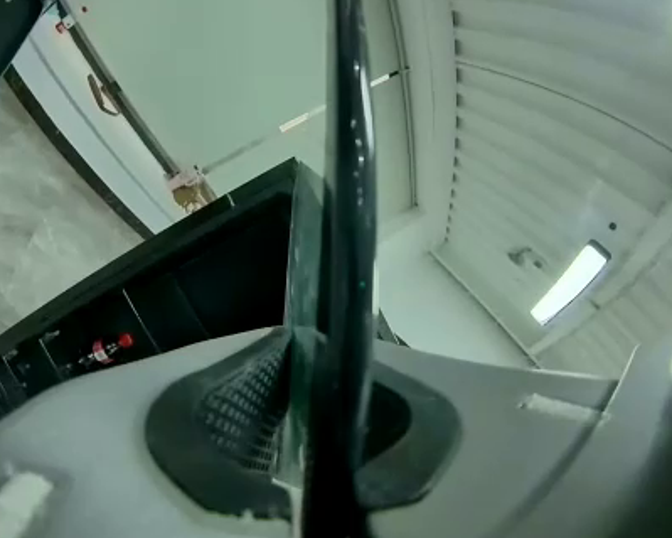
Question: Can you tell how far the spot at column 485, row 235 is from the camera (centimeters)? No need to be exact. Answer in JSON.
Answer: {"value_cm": 282}

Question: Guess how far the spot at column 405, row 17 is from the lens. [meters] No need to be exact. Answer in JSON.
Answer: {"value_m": 1.37}

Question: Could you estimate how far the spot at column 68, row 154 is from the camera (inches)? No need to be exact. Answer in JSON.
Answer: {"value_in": 34}

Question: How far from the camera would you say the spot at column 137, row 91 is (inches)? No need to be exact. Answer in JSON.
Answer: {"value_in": 40}

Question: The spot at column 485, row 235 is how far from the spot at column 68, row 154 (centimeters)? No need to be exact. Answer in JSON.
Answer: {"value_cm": 380}

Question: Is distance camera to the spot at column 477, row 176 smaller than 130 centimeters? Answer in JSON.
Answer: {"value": false}

